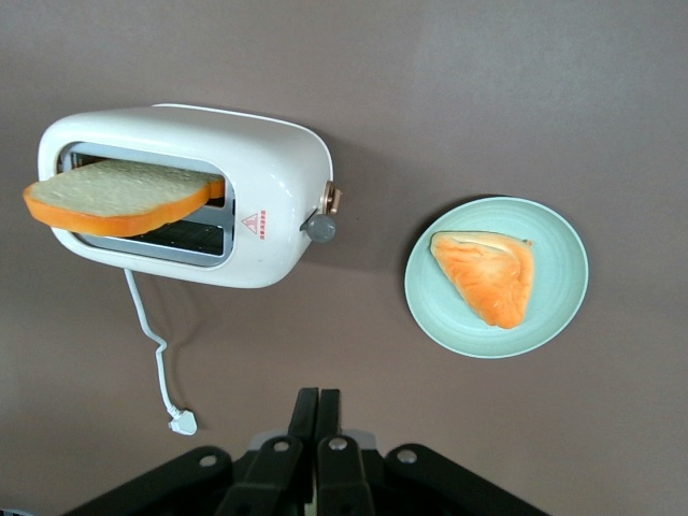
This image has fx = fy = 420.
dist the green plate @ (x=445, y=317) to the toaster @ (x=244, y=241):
279 mm
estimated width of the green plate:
197 mm
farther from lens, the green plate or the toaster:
the green plate
